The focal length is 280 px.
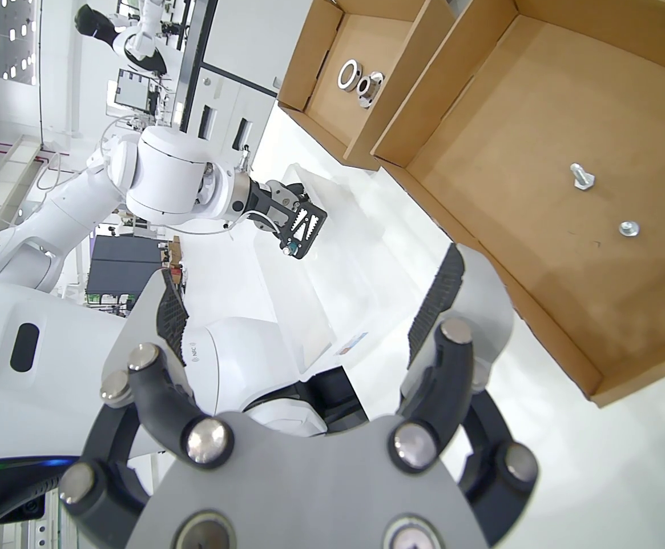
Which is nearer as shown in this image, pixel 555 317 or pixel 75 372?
pixel 555 317

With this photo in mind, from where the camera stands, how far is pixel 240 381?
0.484 m

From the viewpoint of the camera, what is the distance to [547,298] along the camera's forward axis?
25.5 cm

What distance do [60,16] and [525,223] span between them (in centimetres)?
699.3

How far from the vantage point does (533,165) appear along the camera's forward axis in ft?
0.865

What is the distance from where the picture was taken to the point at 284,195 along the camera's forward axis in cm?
38.8

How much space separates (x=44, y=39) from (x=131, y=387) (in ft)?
23.406

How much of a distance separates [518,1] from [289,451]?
42.0cm

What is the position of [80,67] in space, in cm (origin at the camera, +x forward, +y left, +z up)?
(404.9, 451.3, 368.6)

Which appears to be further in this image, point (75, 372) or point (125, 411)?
point (75, 372)

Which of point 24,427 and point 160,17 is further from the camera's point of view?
point 160,17

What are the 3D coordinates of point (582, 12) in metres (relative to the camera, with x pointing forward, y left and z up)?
(0.200, -0.215, 0.221)

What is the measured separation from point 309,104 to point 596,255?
1.897 feet

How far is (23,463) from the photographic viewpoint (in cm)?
27.3

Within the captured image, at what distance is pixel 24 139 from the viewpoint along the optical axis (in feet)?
14.511

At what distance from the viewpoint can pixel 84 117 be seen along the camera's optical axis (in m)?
4.527

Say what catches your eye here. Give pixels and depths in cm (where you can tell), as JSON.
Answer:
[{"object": "small screw", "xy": [628, 228]}, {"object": "T-headed bolt", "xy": [582, 177], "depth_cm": 22.6}]

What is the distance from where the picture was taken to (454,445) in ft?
1.057
